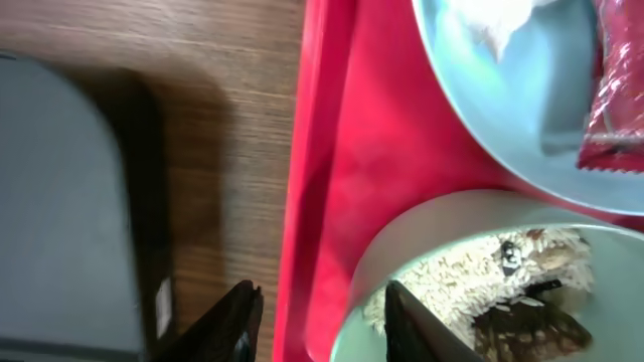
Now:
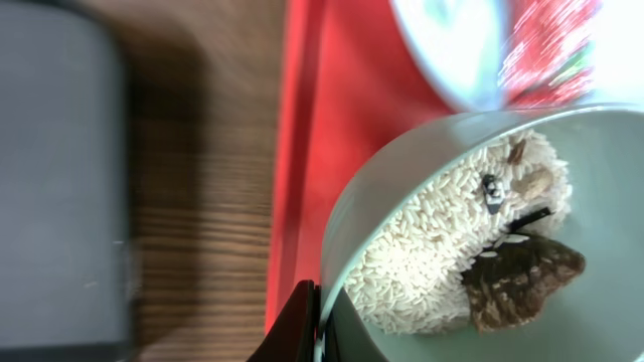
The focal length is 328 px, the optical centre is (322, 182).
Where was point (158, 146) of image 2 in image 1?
[188, 191]
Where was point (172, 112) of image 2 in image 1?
[201, 160]
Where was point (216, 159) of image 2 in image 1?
[243, 206]
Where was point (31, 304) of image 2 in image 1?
[88, 311]
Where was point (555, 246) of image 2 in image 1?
moved
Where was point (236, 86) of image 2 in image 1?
[263, 138]
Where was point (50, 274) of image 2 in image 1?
[101, 290]
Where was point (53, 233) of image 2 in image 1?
[102, 258]
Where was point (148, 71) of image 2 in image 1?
[178, 122]
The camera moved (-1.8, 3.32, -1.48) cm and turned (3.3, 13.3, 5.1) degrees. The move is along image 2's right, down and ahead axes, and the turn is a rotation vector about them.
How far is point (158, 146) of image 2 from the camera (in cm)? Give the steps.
Same point in image 1: (188, 191)
Lens distortion: small
With the camera's turn undone = (188, 191) rotated by (-3.3, -13.3, -5.1) degrees = (90, 230)
Parallax in y = 230 - 146 = 84 px
Pixels from centre = 230 - 182 = 48 px
Depth = (focal length * move down - pixels from centre * move ahead) / parallax = (328 * 3.32 - 48 * (-1.48)) / 84 = (1088.96 - (-71.04)) / 84 = 1160 / 84 = 13.8 cm
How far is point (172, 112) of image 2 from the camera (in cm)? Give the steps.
Same point in image 1: (201, 160)
Lens distortion: small
With the camera's turn undone = (201, 160) rotated by (-3.3, -13.3, -5.1) degrees = (104, 193)
Parallax in y = 193 - 112 = 81 px
Pixels from centre = 193 - 182 = 11 px
Depth = (focal length * move down - pixels from centre * move ahead) / parallax = (328 * 3.32 - 11 * (-1.48)) / 81 = (1088.96 - (-16.28)) / 81 = 1105.24 / 81 = 13.6 cm
